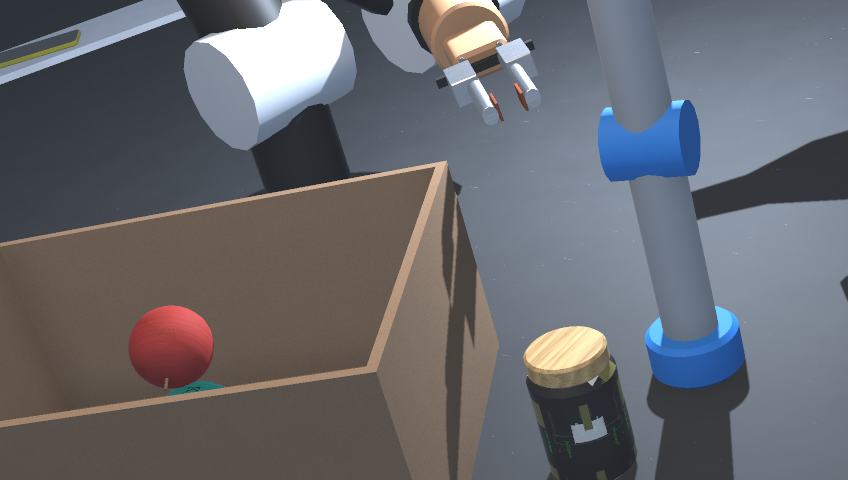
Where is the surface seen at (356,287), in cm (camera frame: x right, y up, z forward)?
(-5.5, -3.9, 119.4)

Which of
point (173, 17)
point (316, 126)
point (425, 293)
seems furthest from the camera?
point (173, 17)

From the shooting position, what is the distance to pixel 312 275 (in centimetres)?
119.5

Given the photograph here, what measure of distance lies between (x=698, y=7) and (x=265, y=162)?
2.242 feet

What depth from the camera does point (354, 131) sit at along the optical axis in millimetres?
1741

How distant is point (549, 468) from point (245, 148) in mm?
476

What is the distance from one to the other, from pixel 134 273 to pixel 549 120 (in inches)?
22.26

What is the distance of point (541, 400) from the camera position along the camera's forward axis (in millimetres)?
976

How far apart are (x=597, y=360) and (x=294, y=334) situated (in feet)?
1.128

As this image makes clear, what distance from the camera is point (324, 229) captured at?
1.173 m

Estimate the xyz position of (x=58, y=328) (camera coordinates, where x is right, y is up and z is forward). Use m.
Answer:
(-0.315, -0.076, 1.260)

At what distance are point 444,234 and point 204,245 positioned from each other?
223mm

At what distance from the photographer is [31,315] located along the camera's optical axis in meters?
1.258

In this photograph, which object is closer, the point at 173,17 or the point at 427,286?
the point at 427,286

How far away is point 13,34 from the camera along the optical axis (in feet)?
8.710

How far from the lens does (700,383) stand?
41.98 inches

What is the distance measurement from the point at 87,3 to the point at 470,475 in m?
1.895

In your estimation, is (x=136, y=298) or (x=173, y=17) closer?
(x=136, y=298)

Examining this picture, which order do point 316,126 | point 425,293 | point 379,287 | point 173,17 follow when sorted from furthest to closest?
point 173,17, point 316,126, point 379,287, point 425,293

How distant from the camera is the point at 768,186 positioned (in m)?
1.329

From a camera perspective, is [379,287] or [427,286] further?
[379,287]

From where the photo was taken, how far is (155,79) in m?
2.157

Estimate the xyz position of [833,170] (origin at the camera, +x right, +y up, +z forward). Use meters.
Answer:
(0.370, 0.063, 1.323)
